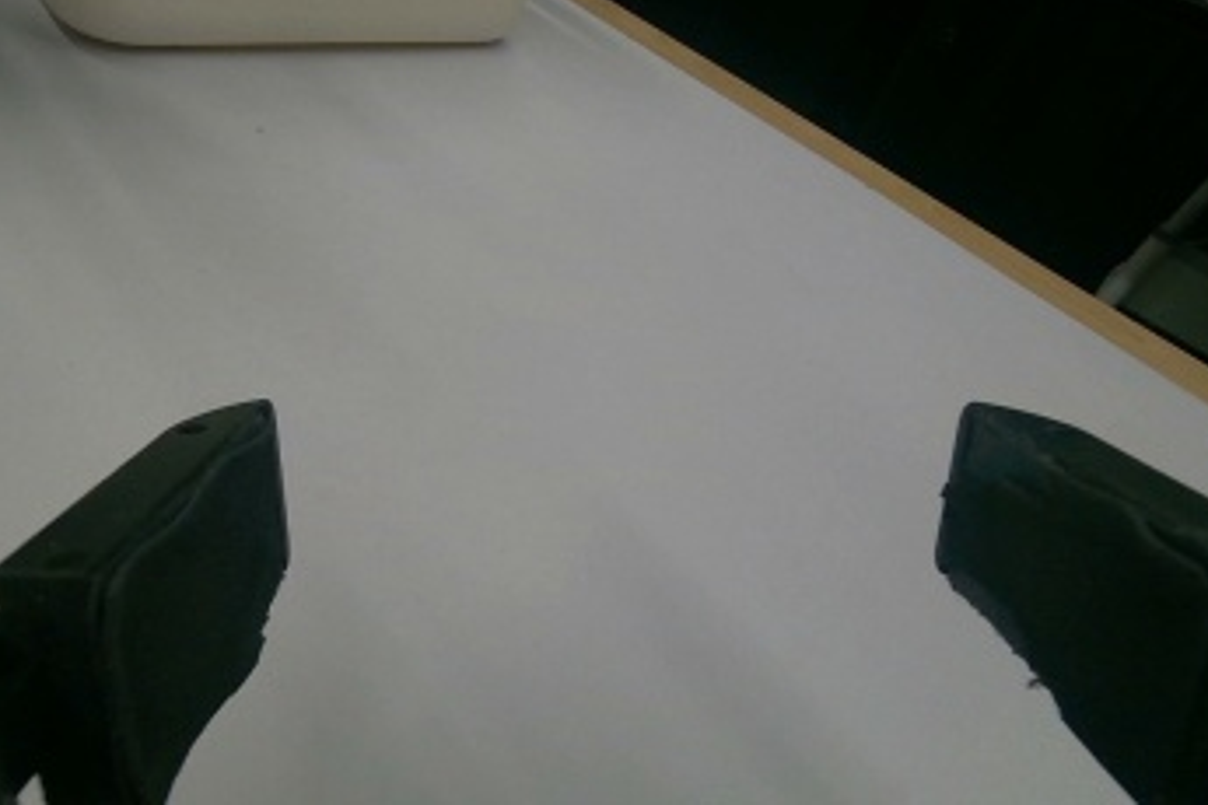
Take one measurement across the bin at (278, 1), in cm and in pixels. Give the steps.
Actual size ≈ 22.6 cm
Edge pixels: (47, 7), (519, 7)
Apparent size = 519 − 47 = 472 px
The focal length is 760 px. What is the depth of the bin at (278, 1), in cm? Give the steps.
Distance = focal length × actual size / apparent size = 760 × 22.6 / 472 = 36.4 cm
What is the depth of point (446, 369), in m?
0.235
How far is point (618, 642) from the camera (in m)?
0.182
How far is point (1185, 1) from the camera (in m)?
0.844
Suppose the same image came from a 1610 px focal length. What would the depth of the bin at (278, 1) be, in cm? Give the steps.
Distance = focal length × actual size / apparent size = 1610 × 22.6 / 472 = 77.1 cm
